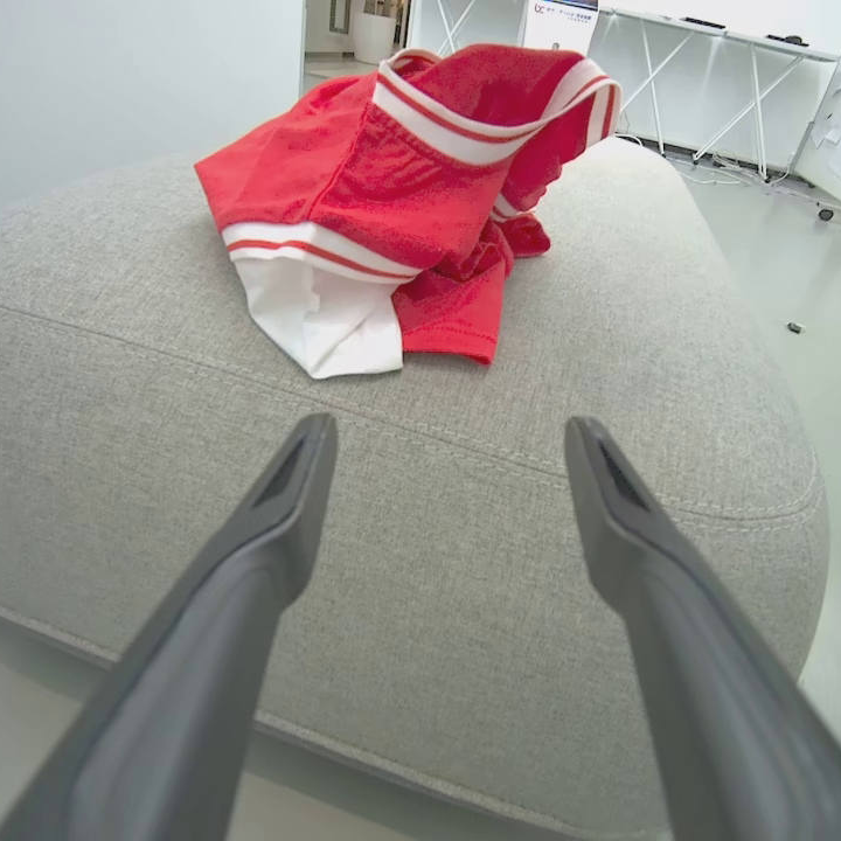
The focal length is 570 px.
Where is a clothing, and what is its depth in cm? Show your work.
Position in the image: (377, 190)
Edges: (381, 64), (493, 353)
Size in pixels = √((493 − 381)² + (353 − 64)²) = 310 px
Actual size ≈ 12.8 cm
Distance from the camera = focal length × actual size / size in pixels = 570 × 12.8 / 310 = 23.5 cm
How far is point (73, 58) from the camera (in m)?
0.63
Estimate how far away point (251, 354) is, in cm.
26.4
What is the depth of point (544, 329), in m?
0.29
